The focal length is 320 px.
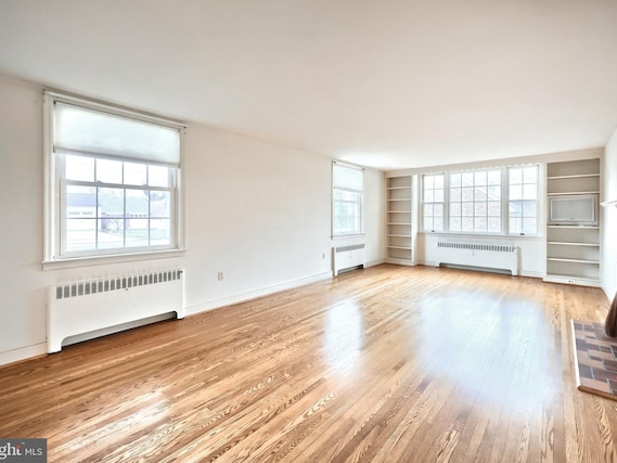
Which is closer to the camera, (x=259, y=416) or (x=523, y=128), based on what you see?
(x=259, y=416)

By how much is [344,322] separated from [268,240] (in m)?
2.02

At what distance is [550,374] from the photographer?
2.58 m

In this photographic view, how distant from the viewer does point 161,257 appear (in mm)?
3968

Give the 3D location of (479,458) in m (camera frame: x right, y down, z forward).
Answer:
(0.91, 1.21, 1.69)

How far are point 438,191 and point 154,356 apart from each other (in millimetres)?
7110

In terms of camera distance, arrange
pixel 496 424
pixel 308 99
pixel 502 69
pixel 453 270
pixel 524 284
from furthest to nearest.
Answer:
pixel 453 270 → pixel 524 284 → pixel 308 99 → pixel 502 69 → pixel 496 424

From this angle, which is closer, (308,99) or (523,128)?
(308,99)

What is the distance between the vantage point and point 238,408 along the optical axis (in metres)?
2.19

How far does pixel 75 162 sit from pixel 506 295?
6.11 meters

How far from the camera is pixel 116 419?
210 centimetres

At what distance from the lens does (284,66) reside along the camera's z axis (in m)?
2.62

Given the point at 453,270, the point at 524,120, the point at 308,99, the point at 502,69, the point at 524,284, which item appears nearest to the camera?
the point at 502,69

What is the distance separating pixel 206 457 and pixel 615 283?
5449mm

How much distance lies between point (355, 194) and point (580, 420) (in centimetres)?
594

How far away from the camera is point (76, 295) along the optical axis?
10.7ft

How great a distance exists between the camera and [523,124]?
4101 millimetres

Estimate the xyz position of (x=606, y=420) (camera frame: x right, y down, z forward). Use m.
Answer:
(1.90, 1.20, 1.99)

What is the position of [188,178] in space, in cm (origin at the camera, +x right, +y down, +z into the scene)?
(-154, -68, 419)

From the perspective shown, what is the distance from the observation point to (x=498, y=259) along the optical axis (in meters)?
6.93

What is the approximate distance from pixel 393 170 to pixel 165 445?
304 inches

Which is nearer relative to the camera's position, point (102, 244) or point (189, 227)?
point (102, 244)

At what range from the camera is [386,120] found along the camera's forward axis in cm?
403
